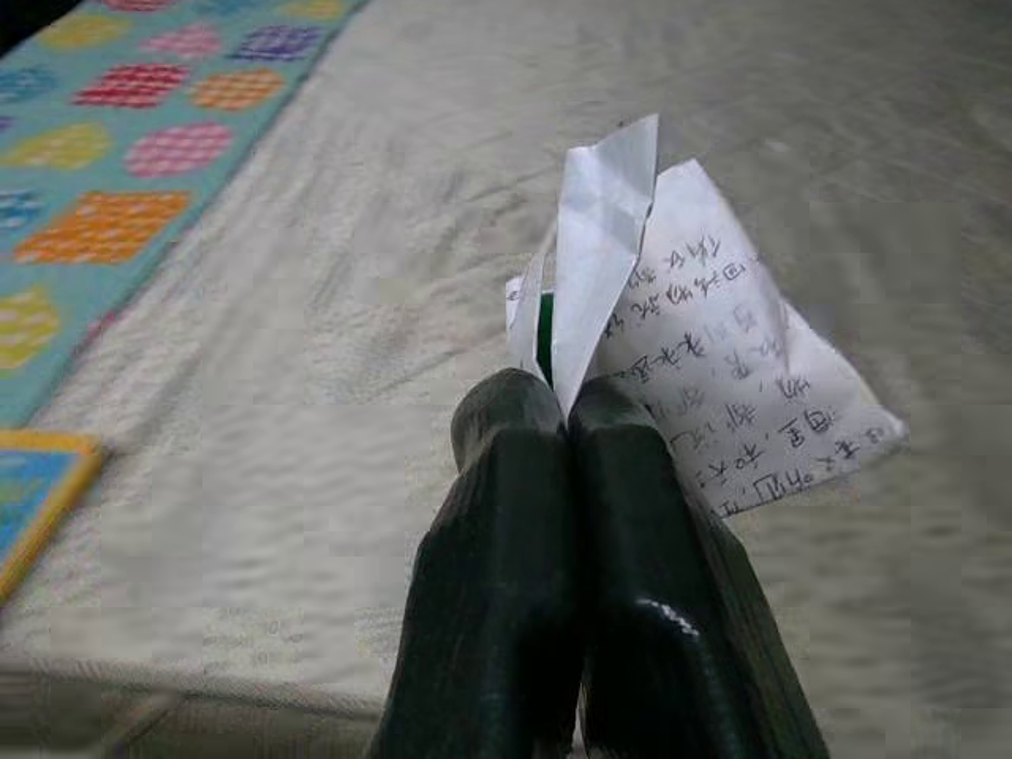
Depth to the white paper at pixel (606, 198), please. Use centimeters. 9.7 centimeters
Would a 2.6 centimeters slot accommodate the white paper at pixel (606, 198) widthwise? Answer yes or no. yes
